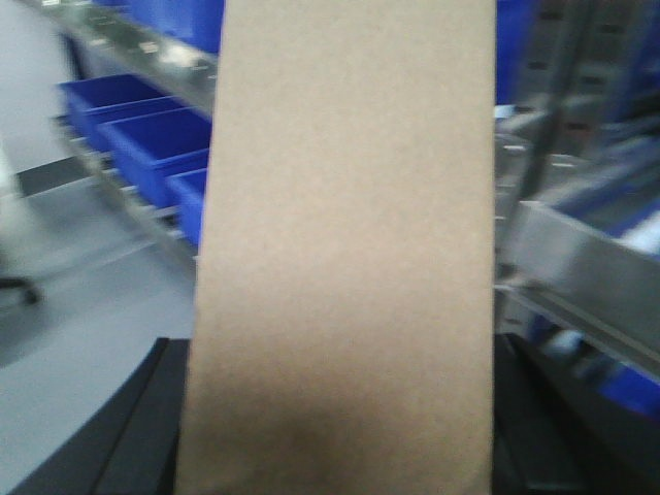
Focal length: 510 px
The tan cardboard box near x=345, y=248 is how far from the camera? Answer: It's roughly 0.086 m from the lens.
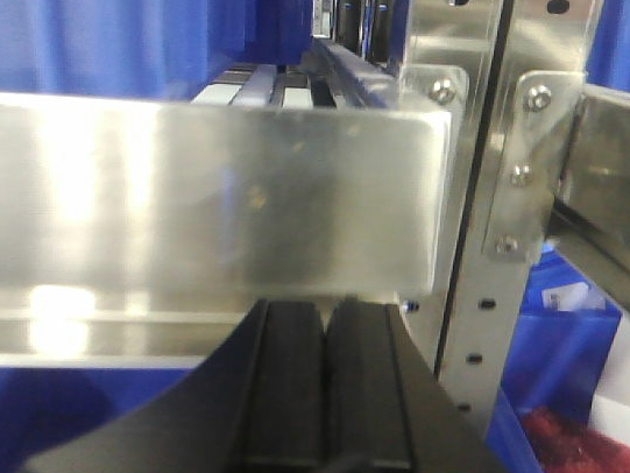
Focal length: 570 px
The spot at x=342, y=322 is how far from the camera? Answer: It's roughly 0.102 m from the lens.
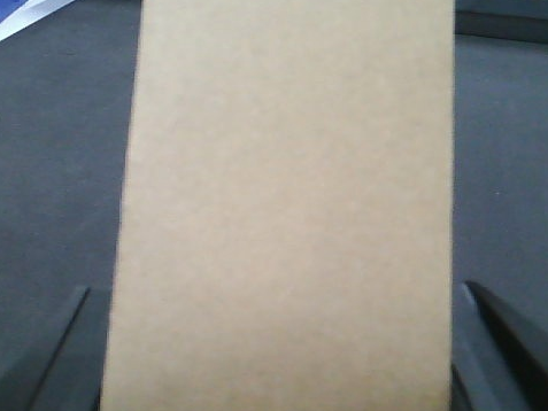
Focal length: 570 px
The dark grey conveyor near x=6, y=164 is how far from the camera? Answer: It's roughly 0.705 m from the lens.
